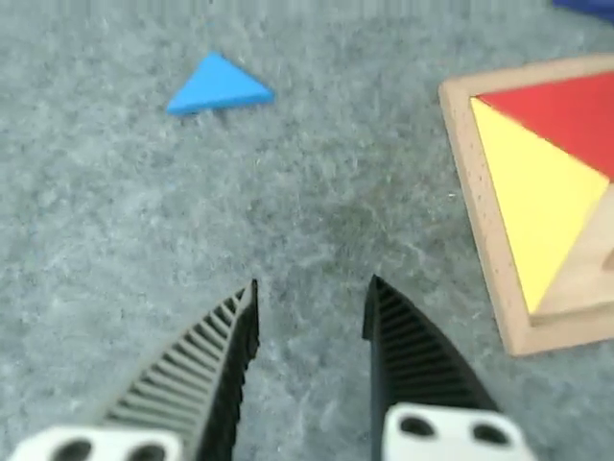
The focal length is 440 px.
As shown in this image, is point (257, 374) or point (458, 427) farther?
point (257, 374)

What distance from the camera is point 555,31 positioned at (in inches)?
7.63

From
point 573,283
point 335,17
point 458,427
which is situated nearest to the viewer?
point 458,427

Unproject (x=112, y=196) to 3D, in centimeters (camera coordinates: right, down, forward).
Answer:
(-7.8, -1.2, 18.5)

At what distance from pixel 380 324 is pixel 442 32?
151 millimetres

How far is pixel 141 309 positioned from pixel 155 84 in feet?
0.325

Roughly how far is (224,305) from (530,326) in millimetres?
124

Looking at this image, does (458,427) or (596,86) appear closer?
(458,427)

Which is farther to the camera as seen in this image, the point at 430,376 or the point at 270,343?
the point at 270,343

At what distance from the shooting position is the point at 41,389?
17.2 cm

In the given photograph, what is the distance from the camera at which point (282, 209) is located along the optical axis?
183mm

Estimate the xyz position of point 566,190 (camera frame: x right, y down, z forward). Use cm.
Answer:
(10.7, -1.4, 17.4)

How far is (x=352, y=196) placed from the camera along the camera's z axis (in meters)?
0.183

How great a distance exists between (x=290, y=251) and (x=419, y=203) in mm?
58

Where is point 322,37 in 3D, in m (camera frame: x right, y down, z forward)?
(0.012, -0.085, 0.197)

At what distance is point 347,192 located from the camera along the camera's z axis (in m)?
0.184

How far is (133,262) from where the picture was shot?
0.180 metres

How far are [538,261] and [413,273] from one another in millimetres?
48

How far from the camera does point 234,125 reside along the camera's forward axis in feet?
0.628

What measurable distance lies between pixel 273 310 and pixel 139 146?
92mm

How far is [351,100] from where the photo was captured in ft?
0.628

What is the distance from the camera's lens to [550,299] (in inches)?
6.66

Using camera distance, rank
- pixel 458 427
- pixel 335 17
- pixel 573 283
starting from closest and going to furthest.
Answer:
pixel 458 427 → pixel 573 283 → pixel 335 17
